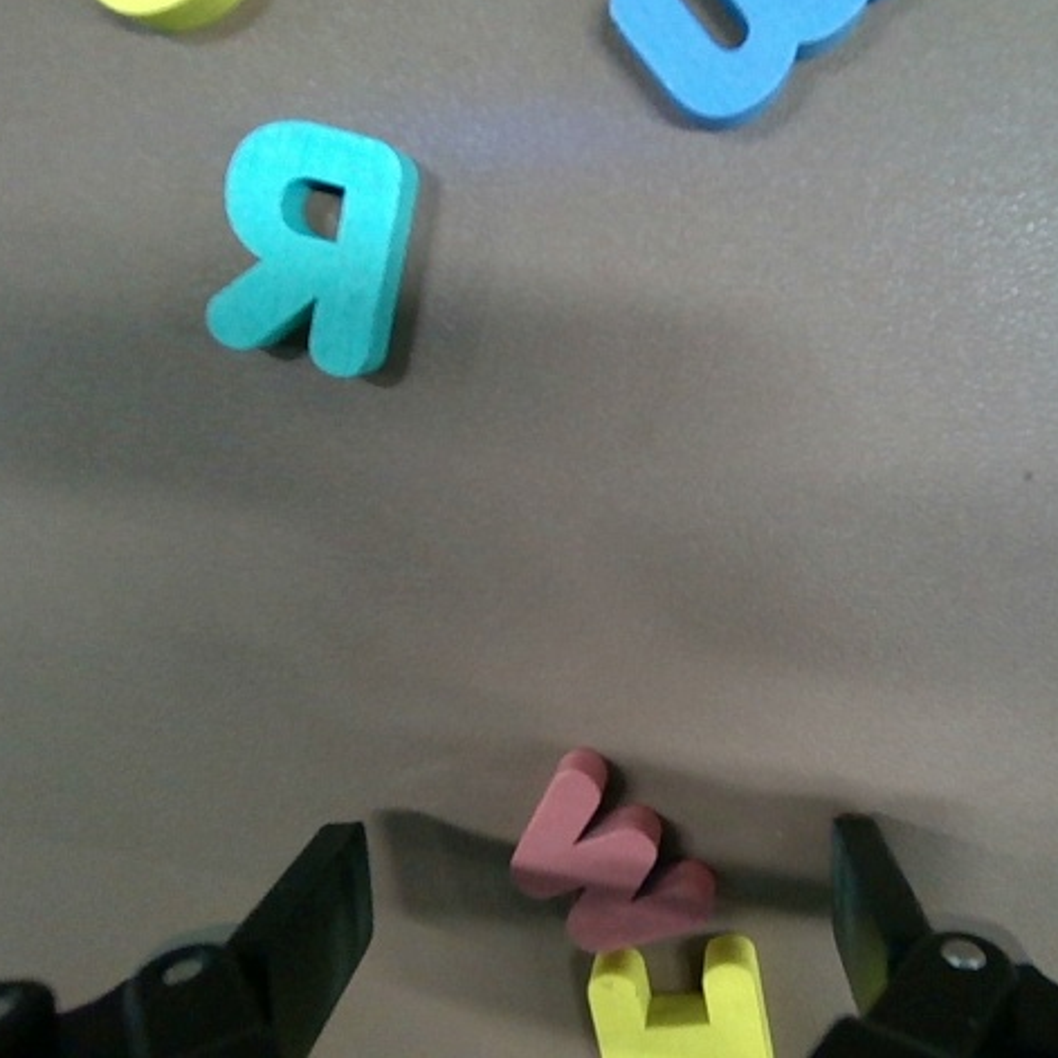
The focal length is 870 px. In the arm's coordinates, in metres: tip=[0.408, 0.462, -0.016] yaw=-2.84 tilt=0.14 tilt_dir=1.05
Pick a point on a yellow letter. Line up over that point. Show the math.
Yellow letter: at (677, 1002)
Where the gripper would land: (601, 838)
Offset right in the image ≈ 0.016 m
Offset up in the image ≈ -0.023 m
Image right, in the arm's axes = (cos(yaw), sin(yaw)) = (cos(-2.84), sin(-2.84)) = (-0.955, -0.297)
Image up, in the arm's axes = (-sin(yaw), cos(yaw)) = (0.297, -0.955)
Move = offset right × image right + offset up × image up = 0.016 × (-0.955, -0.297) + (-0.023) × (0.297, -0.955) = (-0.022, 0.017) m
New position = tip + move = (0.408, 0.462) + (-0.022, 0.017) = (0.386, 0.479) m
Distance to move = √((-0.022)² + 0.017²) = 0.028 m
Lined up to begin with (within 0.02 m)? 0.028 ≥ 0.02, so no
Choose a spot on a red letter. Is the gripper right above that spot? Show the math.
Red letter: at (609, 850)
Where the gripper would land: (601, 838)
Offset right in the image ≈ 0.005 m
Offset up in the image ≈ 0.010 m
Image right, in the arm's axes = (cos(yaw), sin(yaw)) = (cos(-2.84), sin(-2.84)) = (-0.955, -0.297)
Image up, in the arm's axes = (-sin(yaw), cos(yaw)) = (0.297, -0.955)
Move = offset right × image right + offset up × image up = 0.005 × (-0.955, -0.297) + 0.010 × (0.297, -0.955) = (-0.002, -0.011) m
New position = tip + move = (0.408, 0.462) + (-0.002, -0.011) = (0.406, 0.451) m
Distance to move = √((-0.002)² + (-0.011)²) = 0.011 m
Lined up (within 0.02 m)? 0.011 < 0.02, so yes
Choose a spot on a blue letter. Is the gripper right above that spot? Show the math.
Blue letter: at (735, 39)
Where the gripper would land: (601, 838)
Offset right in the image ≈ 0.024 m
Offset up in the image ≈ 0.134 m
Image right, in the arm's axes = (cos(yaw), sin(yaw)) = (cos(-2.84), sin(-2.84)) = (-0.955, -0.297)
Image up, in the arm's axes = (-sin(yaw), cos(yaw)) = (0.297, -0.955)
Move = offset right × image right + offset up × image up = 0.024 × (-0.955, -0.297) + 0.134 × (0.297, -0.955) = (0.017, -0.135) m
New position = tip + move = (0.408, 0.462) + (0.017, -0.135) = (0.425, 0.327) m
Distance to move = √(0.017² + (-0.135)²) = 0.136 m
Lined up (within 0.02 m)? 0.136 ≥ 0.02, so no
